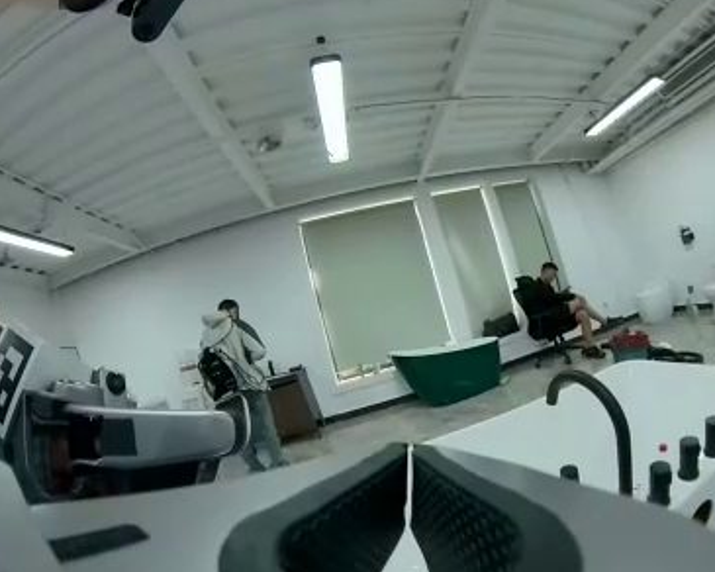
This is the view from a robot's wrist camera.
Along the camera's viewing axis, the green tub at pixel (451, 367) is 9.4 ft out.
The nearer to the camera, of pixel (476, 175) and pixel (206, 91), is pixel (206, 91).
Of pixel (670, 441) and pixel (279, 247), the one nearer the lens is pixel (670, 441).
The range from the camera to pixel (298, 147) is 9.3 ft.
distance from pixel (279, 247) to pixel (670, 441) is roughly 12.7 ft
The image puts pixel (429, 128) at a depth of 9.3 ft.
